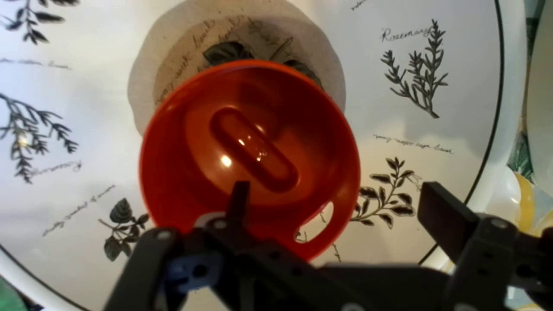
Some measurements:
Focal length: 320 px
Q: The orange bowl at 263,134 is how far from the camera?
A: The camera is 22.2 cm from the orange bowl at 263,134.
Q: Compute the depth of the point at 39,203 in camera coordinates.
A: That's 21.2 cm.
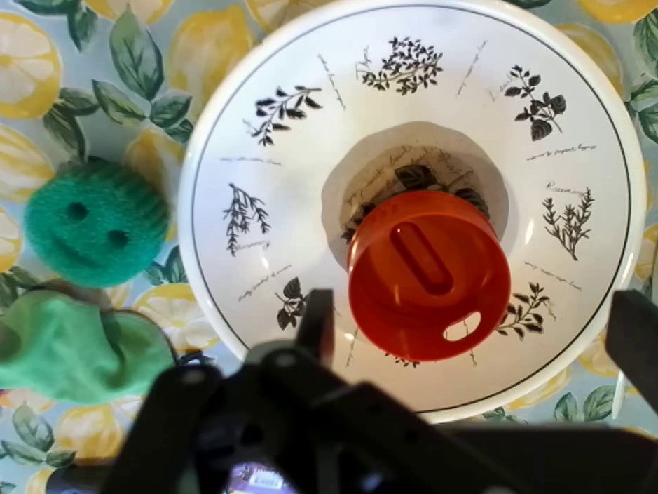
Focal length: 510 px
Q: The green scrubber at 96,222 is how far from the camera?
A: The camera is 41.2 cm from the green scrubber at 96,222.
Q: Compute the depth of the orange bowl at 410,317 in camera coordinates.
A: That's 42.6 cm.
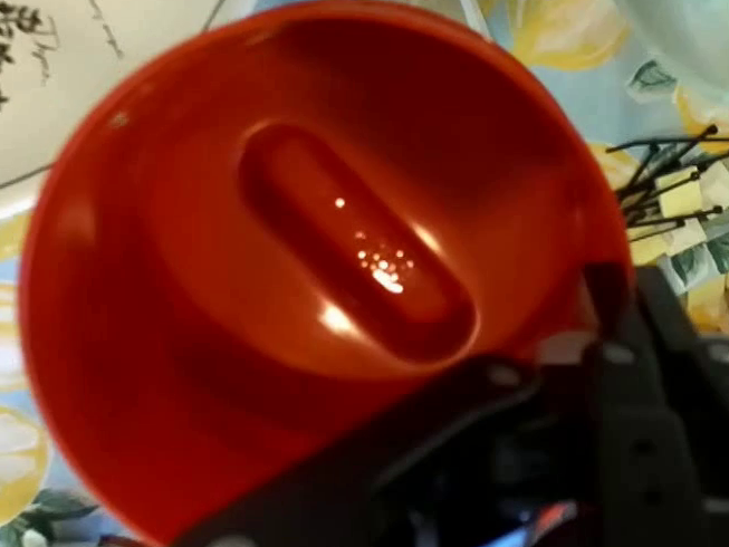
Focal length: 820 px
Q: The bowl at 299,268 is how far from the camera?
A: The camera is 21.1 cm from the bowl at 299,268.
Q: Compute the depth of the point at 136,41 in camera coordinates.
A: That's 32.7 cm.
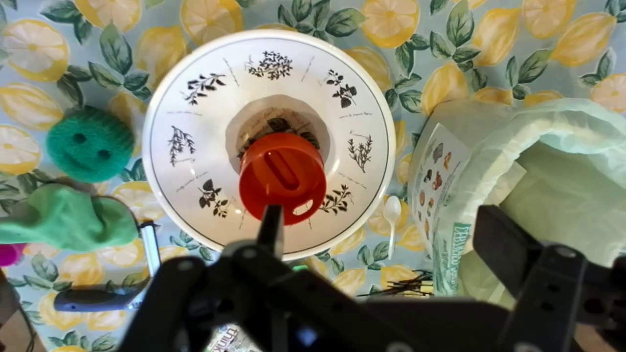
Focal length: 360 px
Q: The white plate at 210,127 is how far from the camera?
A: The camera is 50.2 cm from the white plate at 210,127.
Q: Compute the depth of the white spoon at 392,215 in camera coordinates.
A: That's 61.0 cm.
